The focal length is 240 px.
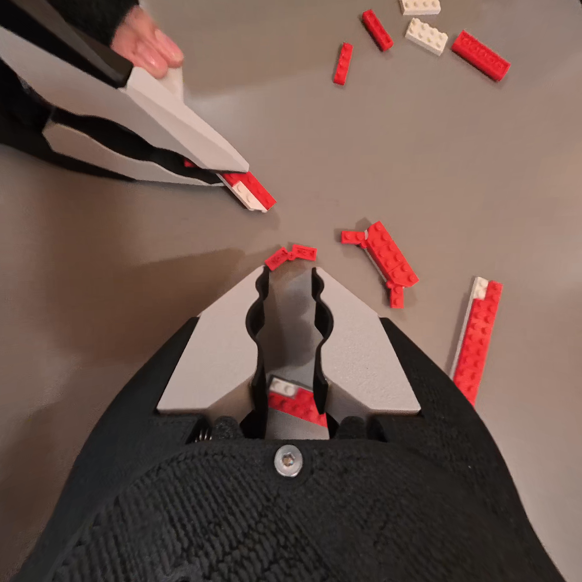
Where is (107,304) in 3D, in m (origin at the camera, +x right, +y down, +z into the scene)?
(-0.110, 0.008, 0.146)

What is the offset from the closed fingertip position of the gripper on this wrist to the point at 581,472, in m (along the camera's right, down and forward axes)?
(0.202, 0.140, 0.016)

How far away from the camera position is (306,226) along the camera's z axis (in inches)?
6.59

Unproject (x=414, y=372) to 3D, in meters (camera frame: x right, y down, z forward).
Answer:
(0.037, 0.024, 0.073)

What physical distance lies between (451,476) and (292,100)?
8.62 inches

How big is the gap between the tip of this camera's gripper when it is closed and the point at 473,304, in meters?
0.13

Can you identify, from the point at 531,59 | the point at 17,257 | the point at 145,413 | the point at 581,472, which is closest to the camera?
the point at 145,413

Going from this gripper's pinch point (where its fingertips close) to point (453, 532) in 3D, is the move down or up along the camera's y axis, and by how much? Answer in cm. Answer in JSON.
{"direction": "down", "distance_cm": 5.4}

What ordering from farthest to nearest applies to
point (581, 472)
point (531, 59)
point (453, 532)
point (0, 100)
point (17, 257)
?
point (531, 59) > point (581, 472) > point (17, 257) > point (0, 100) > point (453, 532)

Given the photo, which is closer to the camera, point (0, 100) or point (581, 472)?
point (0, 100)

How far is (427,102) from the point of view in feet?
0.62

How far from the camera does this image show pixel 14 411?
0.440ft

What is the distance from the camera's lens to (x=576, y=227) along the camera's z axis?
0.633ft

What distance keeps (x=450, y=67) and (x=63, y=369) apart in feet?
1.14

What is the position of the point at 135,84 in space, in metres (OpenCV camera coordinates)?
(-0.065, -0.086, 0.102)

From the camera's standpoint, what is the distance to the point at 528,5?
0.699 feet

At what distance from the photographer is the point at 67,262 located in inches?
5.76

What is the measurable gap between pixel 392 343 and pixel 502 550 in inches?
1.96

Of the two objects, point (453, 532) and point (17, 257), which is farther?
point (17, 257)

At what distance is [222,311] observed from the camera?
0.323 feet

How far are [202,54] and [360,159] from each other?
0.13 meters

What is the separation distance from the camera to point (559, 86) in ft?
0.68

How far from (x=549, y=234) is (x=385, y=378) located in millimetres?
221

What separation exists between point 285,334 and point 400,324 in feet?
0.26

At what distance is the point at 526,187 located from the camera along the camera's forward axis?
192mm

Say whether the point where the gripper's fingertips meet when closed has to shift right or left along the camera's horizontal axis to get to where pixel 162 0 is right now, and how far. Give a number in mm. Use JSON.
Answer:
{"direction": "left", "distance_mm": 90}

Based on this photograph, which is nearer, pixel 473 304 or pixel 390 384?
pixel 390 384
